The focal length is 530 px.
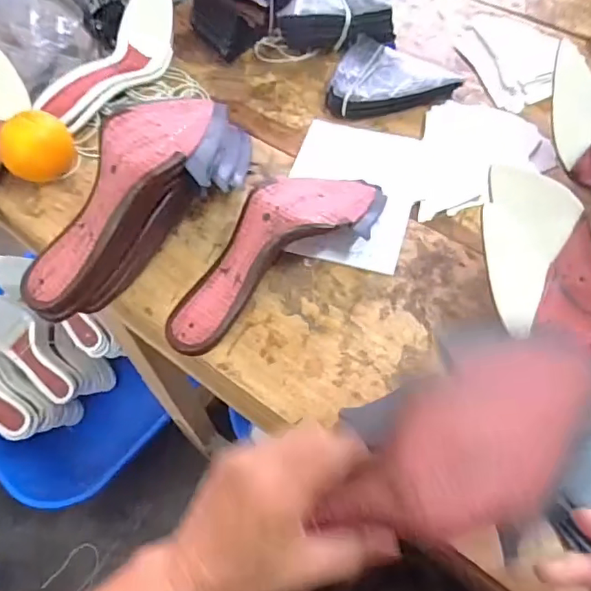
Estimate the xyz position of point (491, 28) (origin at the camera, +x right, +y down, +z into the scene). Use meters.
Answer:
(0.243, -0.331, 0.654)

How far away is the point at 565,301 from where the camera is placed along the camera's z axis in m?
0.443

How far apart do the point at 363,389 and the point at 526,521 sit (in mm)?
175

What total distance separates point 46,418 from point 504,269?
3.061ft

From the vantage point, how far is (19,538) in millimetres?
1018

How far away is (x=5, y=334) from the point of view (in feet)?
3.422

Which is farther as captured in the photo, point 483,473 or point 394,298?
point 394,298

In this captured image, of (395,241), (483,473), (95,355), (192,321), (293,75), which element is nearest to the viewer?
(483,473)

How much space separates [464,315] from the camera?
0.450 m

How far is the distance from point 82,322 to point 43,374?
0.412 ft

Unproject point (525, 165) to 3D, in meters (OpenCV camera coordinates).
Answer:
(0.232, -0.132, 0.532)

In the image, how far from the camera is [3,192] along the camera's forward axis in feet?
1.811

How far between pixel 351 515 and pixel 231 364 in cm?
18.2

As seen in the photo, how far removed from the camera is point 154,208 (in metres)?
0.449

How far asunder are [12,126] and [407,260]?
406 millimetres

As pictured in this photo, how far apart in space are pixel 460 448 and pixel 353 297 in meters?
0.221

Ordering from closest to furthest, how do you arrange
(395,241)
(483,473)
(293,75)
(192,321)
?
(483,473) < (192,321) < (395,241) < (293,75)

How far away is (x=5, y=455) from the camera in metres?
0.989

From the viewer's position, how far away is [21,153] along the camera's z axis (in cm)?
52.6

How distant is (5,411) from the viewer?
1.020m

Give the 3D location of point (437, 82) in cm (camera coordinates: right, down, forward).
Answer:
(15.4, -23.2, 57.3)

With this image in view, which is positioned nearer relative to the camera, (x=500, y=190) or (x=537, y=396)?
(x=537, y=396)

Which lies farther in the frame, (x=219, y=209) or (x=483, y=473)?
(x=219, y=209)
